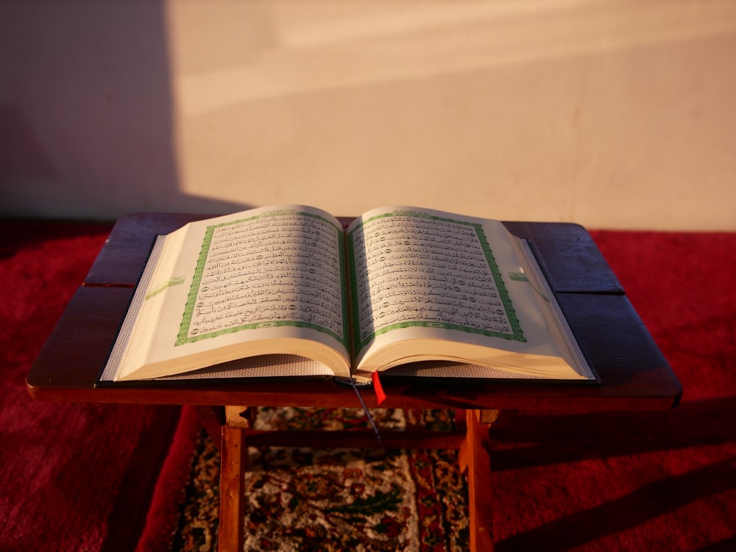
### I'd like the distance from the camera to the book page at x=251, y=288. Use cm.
78.2cm from the camera.

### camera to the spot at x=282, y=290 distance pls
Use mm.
It's about 774mm away.

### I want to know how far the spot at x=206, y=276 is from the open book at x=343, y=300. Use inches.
Around 4.6in, point to point.

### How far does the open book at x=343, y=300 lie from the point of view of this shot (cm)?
Roughly 80.2cm.

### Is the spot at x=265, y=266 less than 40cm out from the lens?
no

